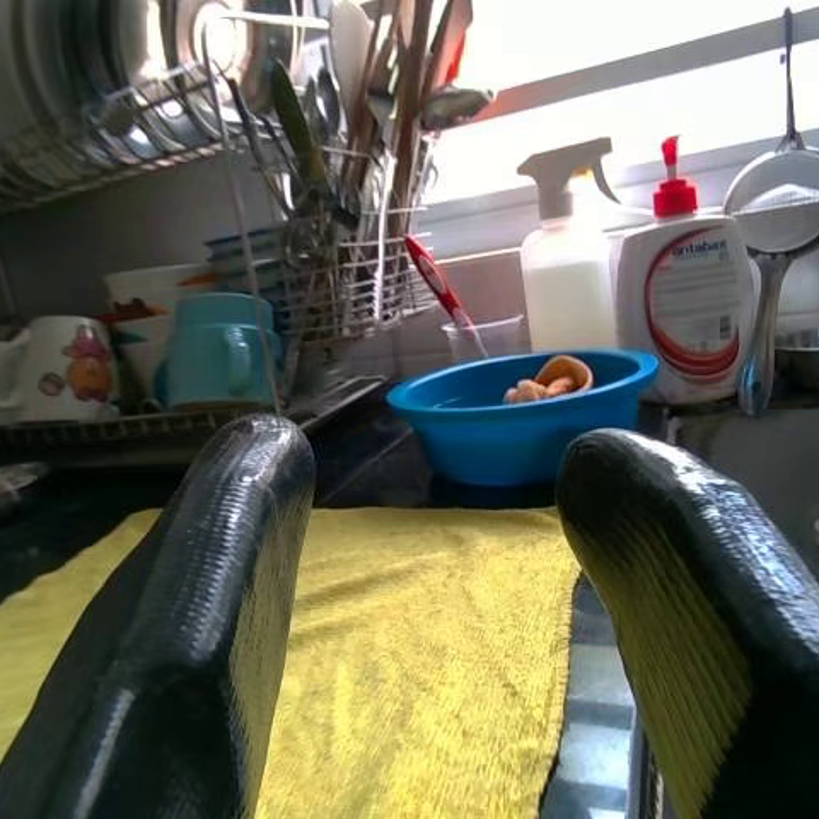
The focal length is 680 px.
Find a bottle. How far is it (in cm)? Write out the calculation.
Position in the image: (565, 255)
Edges: (522, 246), (606, 243)
Size in pixels = √((606 − 522)² + (246 − 243)²) = 84 px
True size ≈ 6.6 cm
Depth = focal length × true size ÷ size in pixels = 680 × 6.6 ÷ 84 = 53.4 cm
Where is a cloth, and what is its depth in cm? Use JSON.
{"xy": [420, 707], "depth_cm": 21.4}
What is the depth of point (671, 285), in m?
0.488
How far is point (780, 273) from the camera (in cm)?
48.9
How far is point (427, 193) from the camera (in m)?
0.614
